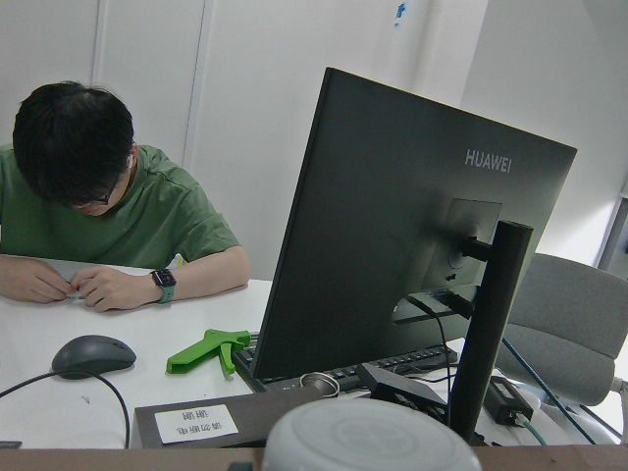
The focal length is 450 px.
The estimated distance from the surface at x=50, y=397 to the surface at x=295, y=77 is 189 cm.
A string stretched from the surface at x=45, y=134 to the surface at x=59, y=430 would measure 44 cm.
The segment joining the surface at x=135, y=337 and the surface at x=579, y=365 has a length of 132 cm.
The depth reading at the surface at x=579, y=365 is 141 cm.
